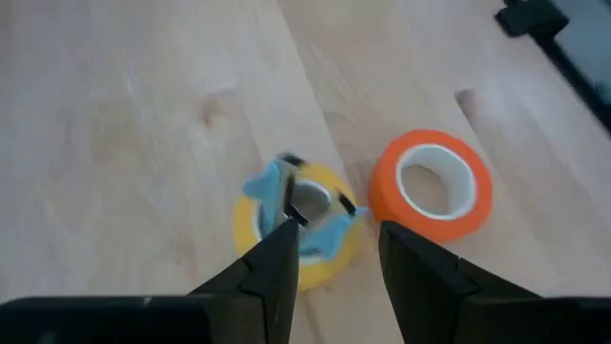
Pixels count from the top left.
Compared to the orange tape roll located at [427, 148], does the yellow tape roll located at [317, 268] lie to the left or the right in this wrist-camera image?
left
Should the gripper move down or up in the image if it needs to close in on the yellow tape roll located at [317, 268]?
down
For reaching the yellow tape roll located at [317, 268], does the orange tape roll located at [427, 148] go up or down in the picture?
down
